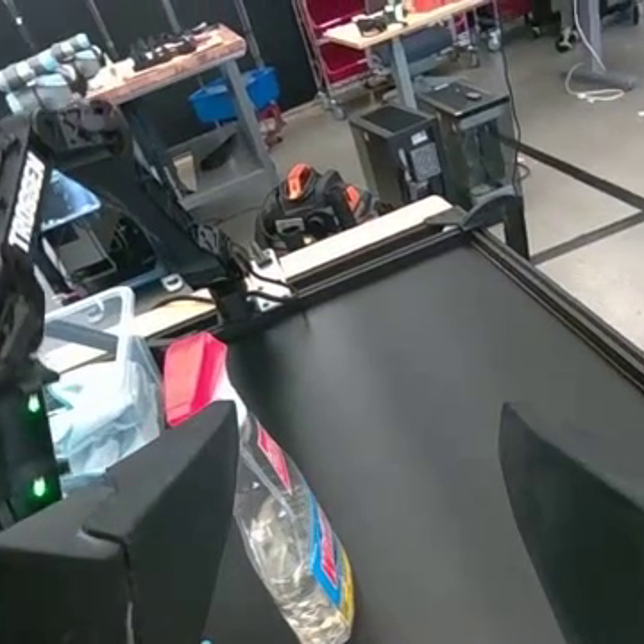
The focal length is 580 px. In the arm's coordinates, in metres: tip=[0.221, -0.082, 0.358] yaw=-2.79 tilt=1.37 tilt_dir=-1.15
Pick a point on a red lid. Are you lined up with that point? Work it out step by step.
Red lid: at (192, 372)
Going straight down, the gripper lands: below the image
Gap right in the image ≈ -0.113 m
Gap up in the image ≈ 0.174 m
Image right, in the arm's axes = (cos(yaw), sin(yaw)) = (cos(-2.79), sin(-2.79)) = (-0.939, -0.344)
Image up, in the arm's axes = (-sin(yaw), cos(yaw)) = (0.344, -0.939)
Move = gap right × image right + gap up × image up = -0.113 × (-0.939, -0.344) + 0.174 × (0.344, -0.939) = (0.166, -0.125) m
New position = tip + move = (0.221, -0.082) + (0.166, -0.125) = (0.387, -0.207) m
Distance to move = √(0.166² + (-0.125)²) = 0.208 m
Lined up (within 0.02 m)? 0.208 ≥ 0.02, so no
